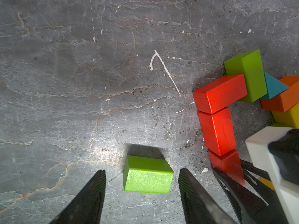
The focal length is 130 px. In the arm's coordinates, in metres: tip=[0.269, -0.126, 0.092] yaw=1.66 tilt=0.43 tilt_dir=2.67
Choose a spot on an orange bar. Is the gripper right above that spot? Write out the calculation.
Orange bar: at (289, 93)
Where the gripper would land: (128, 140)
Error right in the image: about 0.237 m
Error up in the image: about 0.059 m
Image right, in the arm's axes = (cos(yaw), sin(yaw)) = (cos(1.66), sin(1.66)) = (-0.089, 0.996)
Image up, in the arm's axes = (-sin(yaw), cos(yaw)) = (-0.996, -0.089)
Move = error right * image right + error up * image up = 0.237 * (-0.089, 0.996) + 0.059 * (-0.996, -0.089) = (-0.080, 0.231) m
New position = tip + move = (0.269, -0.126) + (-0.080, 0.231) = (0.189, 0.105) m
Distance to move = sqrt((-0.080)^2 + 0.231^2) = 0.244 m
Lined up (within 0.02 m)? 0.244 >= 0.02, so no
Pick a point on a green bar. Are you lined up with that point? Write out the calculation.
Green bar: at (249, 73)
Where the gripper would land: (128, 140)
Error right in the image: about 0.156 m
Error up in the image: about 0.083 m
Image right, in the arm's axes = (cos(yaw), sin(yaw)) = (cos(1.66), sin(1.66)) = (-0.089, 0.996)
Image up, in the arm's axes = (-sin(yaw), cos(yaw)) = (-0.996, -0.089)
Move = error right * image right + error up * image up = 0.156 * (-0.089, 0.996) + 0.083 * (-0.996, -0.089) = (-0.097, 0.148) m
New position = tip + move = (0.269, -0.126) + (-0.097, 0.148) = (0.172, 0.022) m
Distance to move = sqrt((-0.097)^2 + 0.148^2) = 0.177 m
Lined up (within 0.02 m)? 0.177 >= 0.02, so no
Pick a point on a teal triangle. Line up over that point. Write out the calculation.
Teal triangle: at (274, 87)
Where the gripper would land: (128, 140)
Error right in the image: about 0.204 m
Error up in the image: about 0.066 m
Image right, in the arm's axes = (cos(yaw), sin(yaw)) = (cos(1.66), sin(1.66)) = (-0.089, 0.996)
Image up, in the arm's axes = (-sin(yaw), cos(yaw)) = (-0.996, -0.089)
Move = error right * image right + error up * image up = 0.204 * (-0.089, 0.996) + 0.066 * (-0.996, -0.089) = (-0.084, 0.197) m
New position = tip + move = (0.269, -0.126) + (-0.084, 0.197) = (0.185, 0.071) m
Distance to move = sqrt((-0.084)^2 + 0.197^2) = 0.214 m
Lined up before moving (within 0.02 m)? 0.214 >= 0.02, so no
